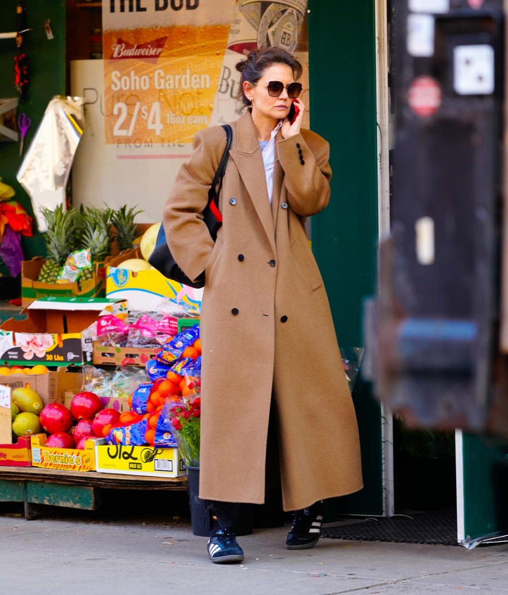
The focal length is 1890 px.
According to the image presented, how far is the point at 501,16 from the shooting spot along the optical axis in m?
2.32

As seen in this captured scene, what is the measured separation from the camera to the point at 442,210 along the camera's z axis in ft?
7.73

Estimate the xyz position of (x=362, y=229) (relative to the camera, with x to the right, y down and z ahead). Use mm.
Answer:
(544, -342, 9523)

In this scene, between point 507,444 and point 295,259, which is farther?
point 295,259

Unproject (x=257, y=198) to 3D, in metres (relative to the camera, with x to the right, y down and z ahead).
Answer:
(0.02, -0.41, 7.84)

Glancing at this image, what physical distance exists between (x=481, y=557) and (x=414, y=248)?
5.81 m

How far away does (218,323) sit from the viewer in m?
7.82

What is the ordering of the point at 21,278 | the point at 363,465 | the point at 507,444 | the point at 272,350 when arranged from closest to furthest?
the point at 507,444, the point at 272,350, the point at 363,465, the point at 21,278

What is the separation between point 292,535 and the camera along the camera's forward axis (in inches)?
330

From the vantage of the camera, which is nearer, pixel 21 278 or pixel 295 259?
pixel 295 259

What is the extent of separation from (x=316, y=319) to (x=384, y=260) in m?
5.54

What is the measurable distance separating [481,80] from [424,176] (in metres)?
0.14

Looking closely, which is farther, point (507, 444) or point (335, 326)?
point (335, 326)

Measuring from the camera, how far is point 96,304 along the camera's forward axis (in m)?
11.8

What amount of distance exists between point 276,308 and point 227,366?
0.33 meters

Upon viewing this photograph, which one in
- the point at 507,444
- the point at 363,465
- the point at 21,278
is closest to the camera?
the point at 507,444

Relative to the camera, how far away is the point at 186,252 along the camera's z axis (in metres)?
7.79

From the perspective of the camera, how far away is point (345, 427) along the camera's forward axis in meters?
8.23

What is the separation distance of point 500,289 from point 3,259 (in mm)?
11780

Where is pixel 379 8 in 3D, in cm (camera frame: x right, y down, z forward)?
(62, -143, 934)

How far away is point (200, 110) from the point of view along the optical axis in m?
13.2

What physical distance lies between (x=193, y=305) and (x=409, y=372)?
9.04 metres

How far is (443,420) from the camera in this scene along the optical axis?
93.9 inches
